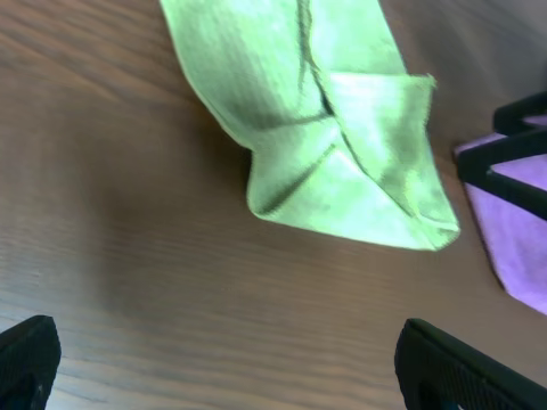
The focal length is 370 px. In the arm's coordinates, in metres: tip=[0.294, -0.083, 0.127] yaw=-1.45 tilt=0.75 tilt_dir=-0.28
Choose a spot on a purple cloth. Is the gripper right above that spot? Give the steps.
Purple cloth: pixel (536, 254)
Where the gripper would land: (143, 308)
Gap right in the picture ~ 0.339 m
Gap up in the picture ~ 0.043 m
Picture right, in the arm's axes = (cos(yaw), sin(yaw)) = (cos(-1.45), sin(-1.45)) = (0.121, -0.993)
Picture up, in the arm's axes = (-sin(yaw), cos(yaw)) = (0.993, 0.121)
Move = gap right * picture right + gap up * picture up = 0.339 * (0.121, -0.993) + 0.043 * (0.993, 0.121) = (0.084, -0.331) m
Goal = tip + move = (0.294, -0.083) + (0.084, -0.331) = (0.378, -0.414) m
Distance to move = sqrt(0.084**2 + (-0.331)**2) = 0.341 m
Lined up (within 0.02 m)? 0.341 >= 0.02, so no
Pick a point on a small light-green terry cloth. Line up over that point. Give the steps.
Small light-green terry cloth: pixel (303, 84)
Where the gripper would land: (143, 308)
Gap right in the picture ~ 0.111 m
Gap up in the picture ~ 0.164 m
Picture right, in the arm's axes = (cos(yaw), sin(yaw)) = (cos(-1.45), sin(-1.45)) = (0.121, -0.993)
Picture up, in the arm's axes = (-sin(yaw), cos(yaw)) = (0.993, 0.121)
Move = gap right * picture right + gap up * picture up = 0.111 * (0.121, -0.993) + 0.164 * (0.993, 0.121) = (0.176, -0.090) m
Goal = tip + move = (0.294, -0.083) + (0.176, -0.090) = (0.470, -0.173) m
Distance to move = sqrt(0.176**2 + (-0.090)**2) = 0.198 m
Lined up before moving (within 0.02 m)? 0.198 >= 0.02, so no
